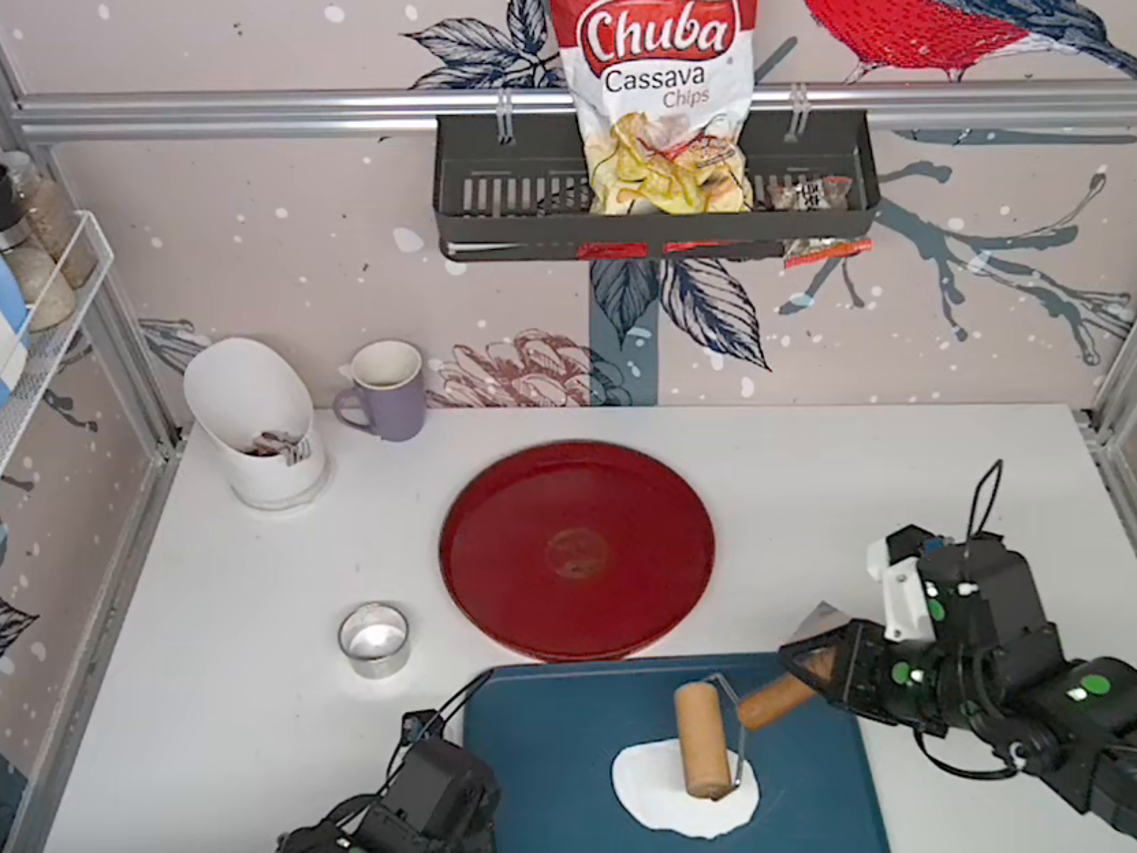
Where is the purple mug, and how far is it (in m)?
(381, 391), 1.162 m
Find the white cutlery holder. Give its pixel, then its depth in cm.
(253, 405), 111.0 cm
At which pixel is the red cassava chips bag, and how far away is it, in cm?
(658, 33), 81.2 cm
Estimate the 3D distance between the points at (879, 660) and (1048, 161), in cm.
63.9
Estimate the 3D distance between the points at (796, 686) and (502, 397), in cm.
61.3
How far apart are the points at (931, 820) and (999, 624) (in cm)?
36.0
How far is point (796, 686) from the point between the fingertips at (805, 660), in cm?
3.3
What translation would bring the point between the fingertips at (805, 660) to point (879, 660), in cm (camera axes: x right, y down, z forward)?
3.2, -1.5, -9.9
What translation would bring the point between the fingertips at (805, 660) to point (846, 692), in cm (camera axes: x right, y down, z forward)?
0.4, 0.5, -11.2
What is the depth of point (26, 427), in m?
0.80
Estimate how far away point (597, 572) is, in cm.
110.5
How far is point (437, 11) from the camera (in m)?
0.91
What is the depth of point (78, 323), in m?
0.88
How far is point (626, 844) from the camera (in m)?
0.90
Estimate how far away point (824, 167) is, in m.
0.97
